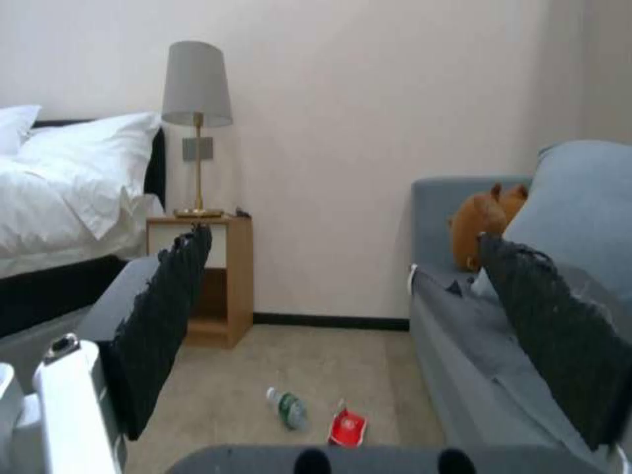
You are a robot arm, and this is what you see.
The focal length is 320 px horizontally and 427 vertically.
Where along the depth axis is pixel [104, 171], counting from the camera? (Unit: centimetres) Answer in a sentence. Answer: Relative to the camera, pixel [104, 171] sits at a depth of 145.5 cm.
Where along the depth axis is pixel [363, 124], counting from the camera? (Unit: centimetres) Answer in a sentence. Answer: Relative to the camera, pixel [363, 124] sits at a depth of 163.1 cm.
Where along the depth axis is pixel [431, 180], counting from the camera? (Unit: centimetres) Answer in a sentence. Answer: Relative to the camera, pixel [431, 180] sits at a depth of 149.2 cm.
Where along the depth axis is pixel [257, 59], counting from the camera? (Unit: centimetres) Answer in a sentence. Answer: Relative to the camera, pixel [257, 59] sits at a depth of 169.4 cm.
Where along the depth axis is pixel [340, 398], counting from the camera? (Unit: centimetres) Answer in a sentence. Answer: Relative to the camera, pixel [340, 398] sits at a depth of 106.7 cm.
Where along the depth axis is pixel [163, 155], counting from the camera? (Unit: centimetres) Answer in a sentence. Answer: Relative to the camera, pixel [163, 155] sits at a depth of 177.6 cm.
